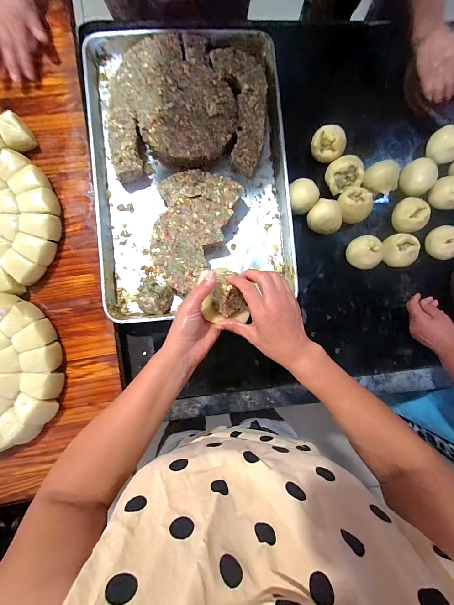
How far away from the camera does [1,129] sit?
503mm

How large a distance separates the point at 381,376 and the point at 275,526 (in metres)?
0.520

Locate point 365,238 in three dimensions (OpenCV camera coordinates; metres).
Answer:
(0.295, -0.136, 0.564)

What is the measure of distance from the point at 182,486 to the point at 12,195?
574mm

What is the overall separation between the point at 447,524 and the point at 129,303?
57.3 cm

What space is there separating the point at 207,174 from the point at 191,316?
0.338 m

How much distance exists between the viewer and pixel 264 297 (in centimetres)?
36.2

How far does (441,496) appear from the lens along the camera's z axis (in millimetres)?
264

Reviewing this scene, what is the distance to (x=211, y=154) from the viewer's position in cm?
56.2

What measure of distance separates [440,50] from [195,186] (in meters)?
0.596

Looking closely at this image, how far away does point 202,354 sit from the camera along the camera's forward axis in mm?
376

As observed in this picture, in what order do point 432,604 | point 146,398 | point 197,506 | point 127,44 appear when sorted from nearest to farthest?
point 432,604, point 197,506, point 146,398, point 127,44

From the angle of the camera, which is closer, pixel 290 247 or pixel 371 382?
pixel 290 247

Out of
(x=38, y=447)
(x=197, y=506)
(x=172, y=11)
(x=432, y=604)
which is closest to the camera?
(x=432, y=604)

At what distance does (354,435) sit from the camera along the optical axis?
13.70 inches

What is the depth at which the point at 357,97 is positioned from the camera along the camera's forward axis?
706mm

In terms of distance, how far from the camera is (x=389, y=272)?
0.621 metres

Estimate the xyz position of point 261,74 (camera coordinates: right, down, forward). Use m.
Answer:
(0.074, -0.481, 0.557)

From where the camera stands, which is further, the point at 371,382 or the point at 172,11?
the point at 172,11

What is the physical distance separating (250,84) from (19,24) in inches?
17.57

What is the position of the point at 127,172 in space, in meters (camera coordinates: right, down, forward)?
(-0.202, -0.264, 0.536)

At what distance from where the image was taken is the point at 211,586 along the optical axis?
0.177m

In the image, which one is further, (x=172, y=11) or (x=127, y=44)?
(x=172, y=11)
